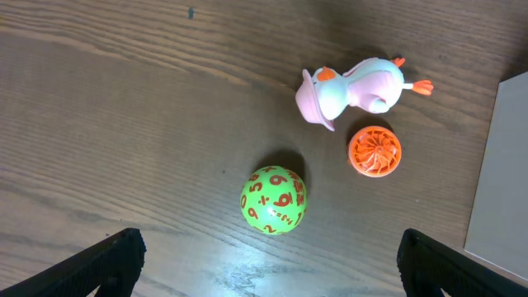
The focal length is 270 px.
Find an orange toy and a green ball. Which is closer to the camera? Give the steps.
Orange toy: at (374, 147), depth ≈ 26.9 cm
Green ball: at (274, 199), depth ≈ 23.5 cm
Compare the depths: 23.5 < 26.9
Closer: green ball
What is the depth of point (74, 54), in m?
0.335
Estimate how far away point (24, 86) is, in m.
0.338
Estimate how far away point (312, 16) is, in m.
0.312
